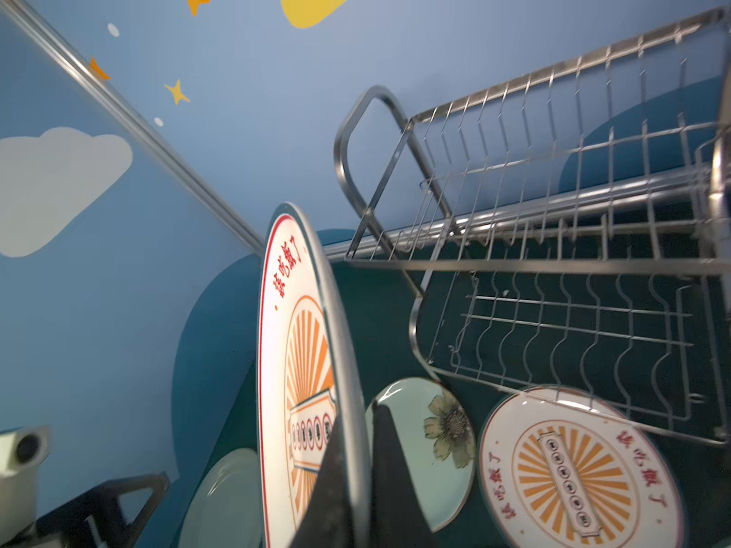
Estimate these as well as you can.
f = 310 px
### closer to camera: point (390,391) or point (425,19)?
point (425,19)

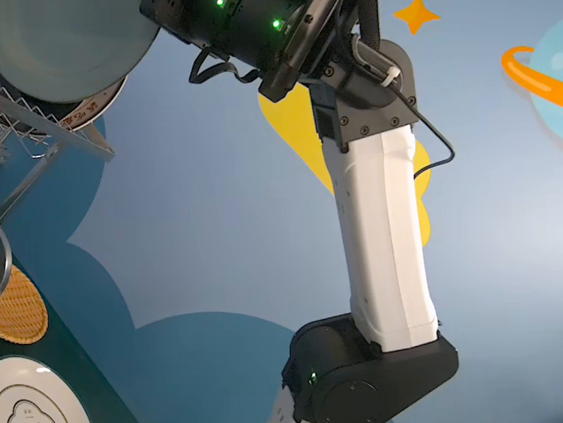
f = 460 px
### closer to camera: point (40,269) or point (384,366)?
point (384,366)

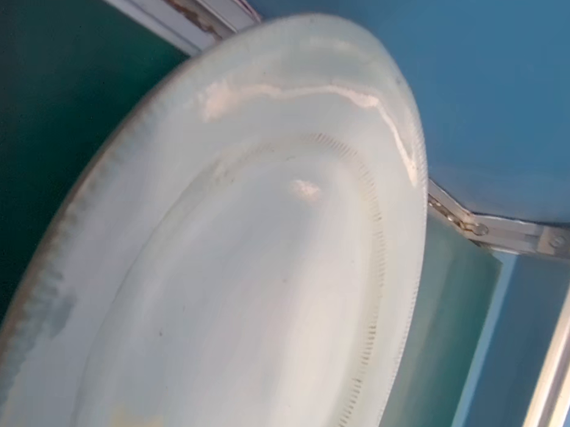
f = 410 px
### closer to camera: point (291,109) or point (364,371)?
point (291,109)

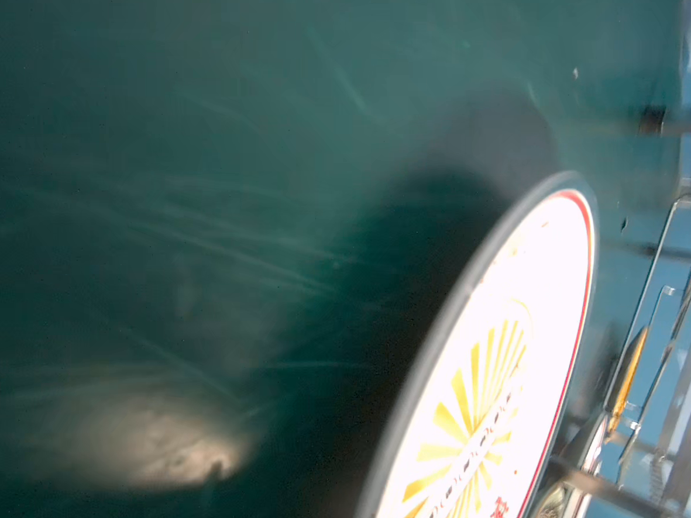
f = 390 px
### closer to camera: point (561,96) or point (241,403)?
point (241,403)

